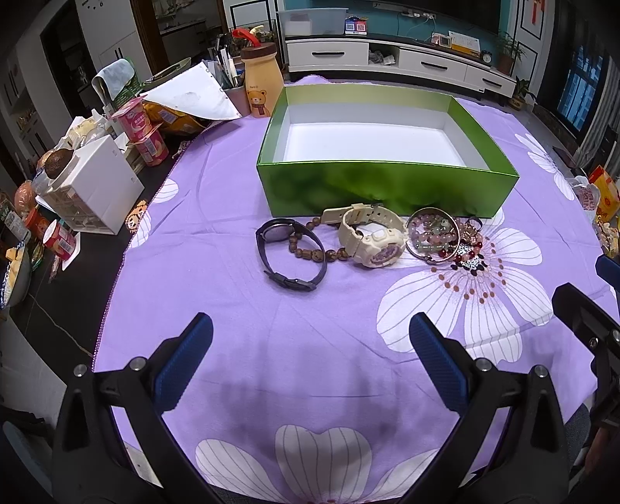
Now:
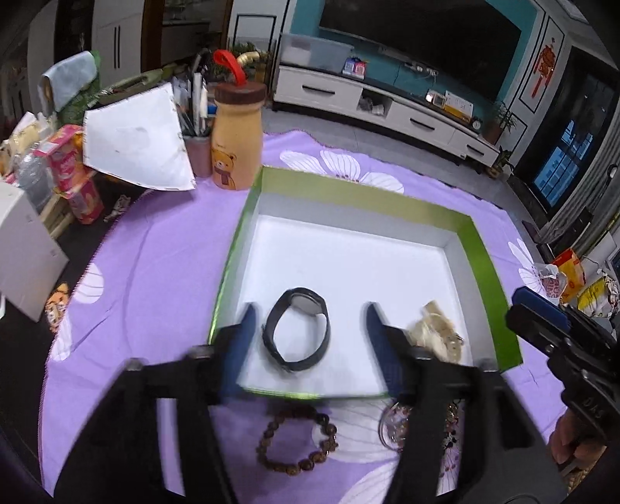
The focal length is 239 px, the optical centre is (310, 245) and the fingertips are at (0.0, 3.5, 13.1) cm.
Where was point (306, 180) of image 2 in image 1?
[321, 89]
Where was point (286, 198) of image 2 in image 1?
[309, 106]
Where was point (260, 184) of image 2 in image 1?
[286, 99]
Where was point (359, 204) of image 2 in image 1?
[366, 99]
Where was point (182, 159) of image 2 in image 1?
[227, 103]
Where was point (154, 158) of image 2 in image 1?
[206, 105]
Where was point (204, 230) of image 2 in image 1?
[253, 139]
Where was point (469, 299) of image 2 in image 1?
[472, 162]
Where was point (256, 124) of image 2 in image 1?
[275, 67]
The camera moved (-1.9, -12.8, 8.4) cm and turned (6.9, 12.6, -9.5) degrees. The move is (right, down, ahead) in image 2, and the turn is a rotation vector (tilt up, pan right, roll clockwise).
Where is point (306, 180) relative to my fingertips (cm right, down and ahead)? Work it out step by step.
Same point in image 1: (321, 89)
Lens distortion: too large to triangulate
Depth ≈ 24.3 cm
Right of the camera ≈ -0.4 cm
Down from the camera ≈ -6.8 cm
Offset = (right, down, depth) - fingertips = (-0.4, -6.8, 24.3) - (0.0, 3.5, 13.1) = (-0.4, -10.3, 11.2) cm
Is that point where the fingertips would close? no
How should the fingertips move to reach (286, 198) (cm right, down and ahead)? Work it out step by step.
Same point in image 1: (309, 106)
Lens distortion: too large to triangulate
Depth ≈ 26.2 cm
Right of the camera ≈ -2.6 cm
Down from the camera ≈ -5.3 cm
Offset = (right, down, depth) - fingertips = (-2.6, -5.3, 26.2) - (0.0, 3.5, 13.1) = (-2.6, -8.8, 13.1) cm
Is that point where the fingertips would close? no
